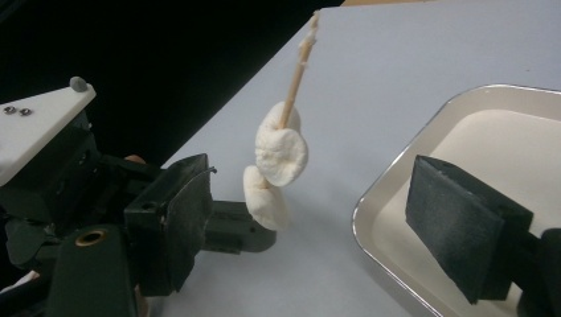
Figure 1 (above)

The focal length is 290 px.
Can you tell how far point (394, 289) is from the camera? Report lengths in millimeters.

173

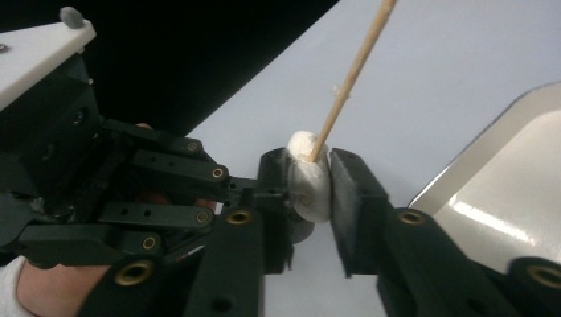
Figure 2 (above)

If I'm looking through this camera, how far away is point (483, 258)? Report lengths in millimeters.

153

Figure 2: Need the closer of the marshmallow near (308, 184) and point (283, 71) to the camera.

marshmallow near (308, 184)

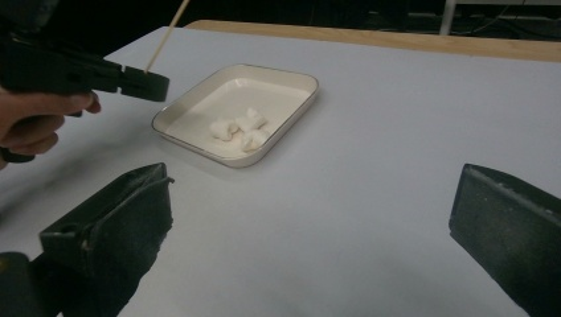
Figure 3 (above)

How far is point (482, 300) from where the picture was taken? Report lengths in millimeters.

156

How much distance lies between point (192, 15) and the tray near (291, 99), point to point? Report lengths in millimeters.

1266

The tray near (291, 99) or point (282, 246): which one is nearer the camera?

point (282, 246)

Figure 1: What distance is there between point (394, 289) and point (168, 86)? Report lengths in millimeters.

968

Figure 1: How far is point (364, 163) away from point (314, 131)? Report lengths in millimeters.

79

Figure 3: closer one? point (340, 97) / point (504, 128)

point (504, 128)

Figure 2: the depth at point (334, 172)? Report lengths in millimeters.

103

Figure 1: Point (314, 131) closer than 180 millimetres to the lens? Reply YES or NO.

NO

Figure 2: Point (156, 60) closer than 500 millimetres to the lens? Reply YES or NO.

NO

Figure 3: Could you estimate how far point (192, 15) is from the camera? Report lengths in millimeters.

1353

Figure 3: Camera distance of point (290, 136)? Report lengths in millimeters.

285

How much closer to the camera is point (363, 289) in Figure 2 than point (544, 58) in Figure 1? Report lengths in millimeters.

35

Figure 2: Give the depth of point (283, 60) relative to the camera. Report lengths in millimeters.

435

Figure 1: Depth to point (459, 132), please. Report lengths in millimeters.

210

